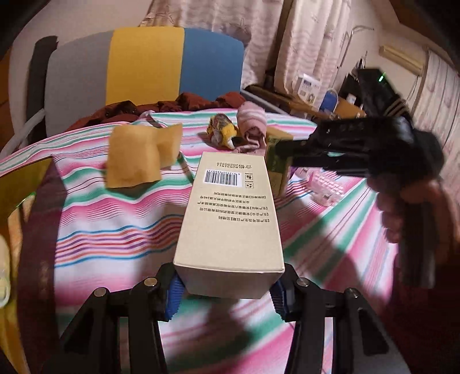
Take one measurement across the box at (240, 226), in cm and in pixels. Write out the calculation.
Real size ≈ 5.0 cm
Endpoints: (182, 222), (278, 229)
Apparent size = √((278 − 182)² + (229 − 222)²) = 96 px
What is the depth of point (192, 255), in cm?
7.7
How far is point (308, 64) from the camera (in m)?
0.974
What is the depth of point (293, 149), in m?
0.170
